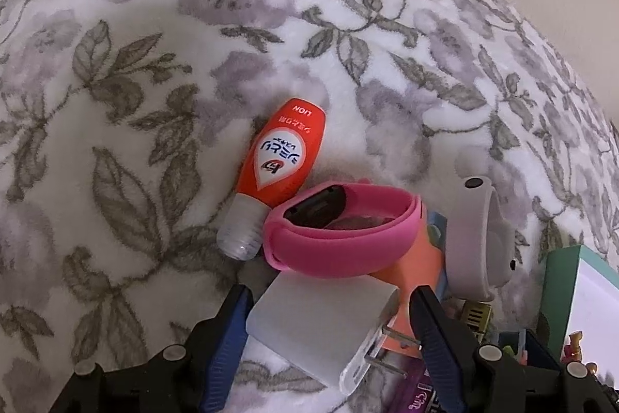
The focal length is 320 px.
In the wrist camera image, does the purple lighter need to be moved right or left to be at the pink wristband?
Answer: left
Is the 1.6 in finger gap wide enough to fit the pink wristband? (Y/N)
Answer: N
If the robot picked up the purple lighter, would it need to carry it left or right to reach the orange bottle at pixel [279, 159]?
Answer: left
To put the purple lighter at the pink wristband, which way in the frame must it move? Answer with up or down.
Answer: up
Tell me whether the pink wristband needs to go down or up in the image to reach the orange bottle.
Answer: up
